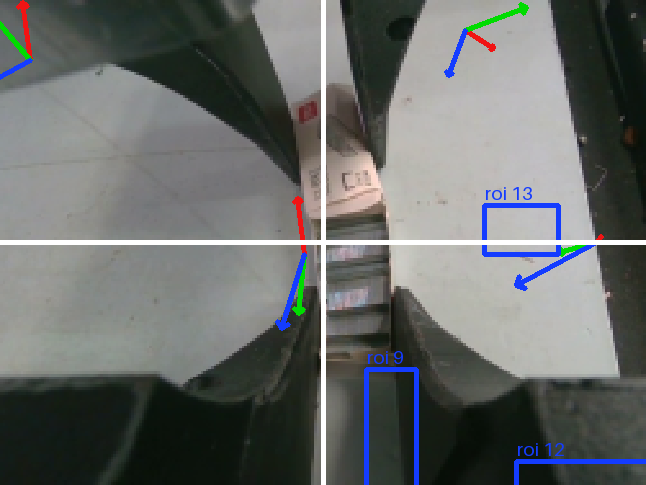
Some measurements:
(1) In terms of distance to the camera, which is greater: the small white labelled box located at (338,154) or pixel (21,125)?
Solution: pixel (21,125)
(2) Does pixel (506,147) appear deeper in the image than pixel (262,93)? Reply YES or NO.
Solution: YES
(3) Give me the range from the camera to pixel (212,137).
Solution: approx. 216 millimeters
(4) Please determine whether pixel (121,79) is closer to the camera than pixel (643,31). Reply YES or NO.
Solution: NO
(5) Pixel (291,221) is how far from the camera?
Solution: approx. 182 millimeters
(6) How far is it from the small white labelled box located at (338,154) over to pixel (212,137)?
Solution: approx. 82 millimeters
